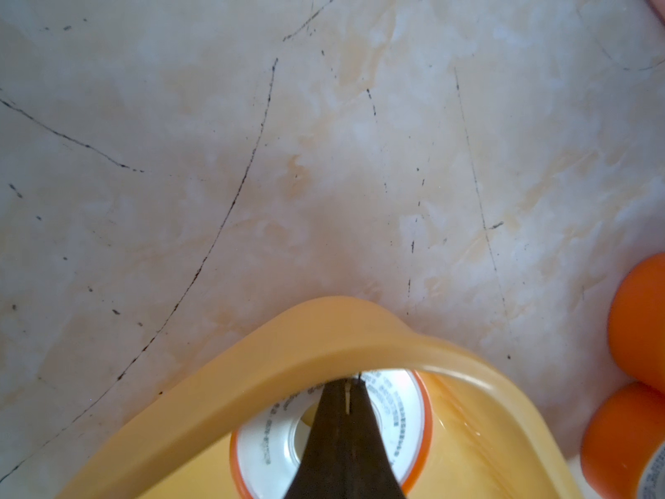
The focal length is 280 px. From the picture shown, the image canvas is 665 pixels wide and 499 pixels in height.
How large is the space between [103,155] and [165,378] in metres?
0.078

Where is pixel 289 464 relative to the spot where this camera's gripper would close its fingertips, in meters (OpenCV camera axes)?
(-0.018, 0.024, 0.006)

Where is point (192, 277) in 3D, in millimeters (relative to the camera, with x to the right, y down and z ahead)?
(-52, 9, 106)

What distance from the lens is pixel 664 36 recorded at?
117mm

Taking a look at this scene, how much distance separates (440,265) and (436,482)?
3.69 inches

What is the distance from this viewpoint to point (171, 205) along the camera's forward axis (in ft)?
0.331

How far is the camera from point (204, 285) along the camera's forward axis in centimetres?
10.7

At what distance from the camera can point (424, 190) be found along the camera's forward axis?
4.36 inches

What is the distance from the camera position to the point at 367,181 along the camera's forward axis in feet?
0.353

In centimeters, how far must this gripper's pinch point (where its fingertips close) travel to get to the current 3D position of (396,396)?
2.2

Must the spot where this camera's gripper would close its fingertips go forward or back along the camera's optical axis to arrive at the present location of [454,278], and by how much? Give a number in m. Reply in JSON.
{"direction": "forward", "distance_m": 0.020}

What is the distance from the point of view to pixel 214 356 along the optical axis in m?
0.111

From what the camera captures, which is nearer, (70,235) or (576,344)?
(70,235)

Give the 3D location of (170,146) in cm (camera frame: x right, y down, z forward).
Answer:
(-5.6, -3.4, 9.8)

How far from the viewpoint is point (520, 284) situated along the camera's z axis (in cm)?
12.3

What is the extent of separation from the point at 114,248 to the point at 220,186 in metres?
0.042

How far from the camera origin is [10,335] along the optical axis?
0.330 ft

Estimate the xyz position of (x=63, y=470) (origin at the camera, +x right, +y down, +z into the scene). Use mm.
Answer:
(-101, 78, 111)

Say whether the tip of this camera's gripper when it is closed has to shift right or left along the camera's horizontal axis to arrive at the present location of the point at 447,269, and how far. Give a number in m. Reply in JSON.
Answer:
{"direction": "right", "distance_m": 0.045}

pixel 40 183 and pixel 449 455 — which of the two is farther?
pixel 449 455

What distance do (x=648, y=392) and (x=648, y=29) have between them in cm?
16.6

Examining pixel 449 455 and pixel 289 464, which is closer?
pixel 289 464

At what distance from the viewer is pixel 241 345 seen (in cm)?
10.6

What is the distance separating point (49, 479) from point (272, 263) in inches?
4.43

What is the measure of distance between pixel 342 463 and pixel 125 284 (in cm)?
9.2
